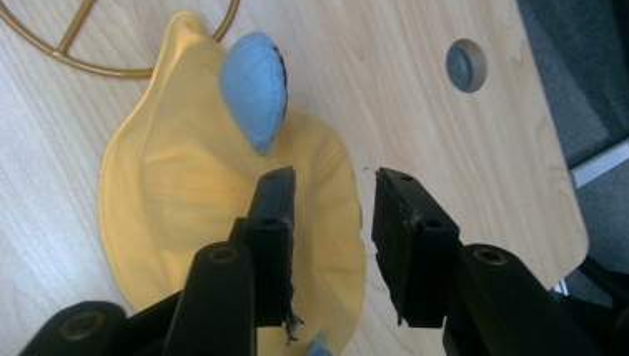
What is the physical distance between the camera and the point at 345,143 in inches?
11.66

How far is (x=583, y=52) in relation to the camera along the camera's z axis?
136.0cm

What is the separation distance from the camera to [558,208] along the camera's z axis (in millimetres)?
394

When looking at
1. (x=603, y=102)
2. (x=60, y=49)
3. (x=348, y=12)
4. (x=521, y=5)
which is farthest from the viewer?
(x=603, y=102)

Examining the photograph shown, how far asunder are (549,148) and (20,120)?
0.459 meters

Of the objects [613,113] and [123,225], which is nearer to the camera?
[123,225]

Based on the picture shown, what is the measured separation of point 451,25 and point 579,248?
0.284 meters

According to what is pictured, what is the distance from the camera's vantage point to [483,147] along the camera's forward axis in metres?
0.353

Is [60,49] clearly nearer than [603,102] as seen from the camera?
Yes

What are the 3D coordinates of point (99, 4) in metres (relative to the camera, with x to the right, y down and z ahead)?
(-0.138, -0.112, 0.226)

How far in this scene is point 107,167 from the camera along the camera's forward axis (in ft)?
0.741

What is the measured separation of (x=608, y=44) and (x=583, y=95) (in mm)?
239

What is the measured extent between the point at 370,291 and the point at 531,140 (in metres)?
0.231

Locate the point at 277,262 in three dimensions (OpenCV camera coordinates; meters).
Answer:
(-0.008, 0.018, 0.075)

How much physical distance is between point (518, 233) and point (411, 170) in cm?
14.5

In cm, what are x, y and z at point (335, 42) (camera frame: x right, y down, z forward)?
(1.6, -10.8, 29.1)

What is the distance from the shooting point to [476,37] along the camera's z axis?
34.8 centimetres

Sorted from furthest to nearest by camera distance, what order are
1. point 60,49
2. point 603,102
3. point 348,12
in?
point 603,102, point 348,12, point 60,49

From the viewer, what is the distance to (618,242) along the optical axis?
4.850 ft

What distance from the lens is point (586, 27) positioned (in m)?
1.362

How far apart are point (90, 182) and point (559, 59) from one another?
1542 millimetres

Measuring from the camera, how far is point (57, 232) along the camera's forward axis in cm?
21.8

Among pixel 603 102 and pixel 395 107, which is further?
pixel 603 102
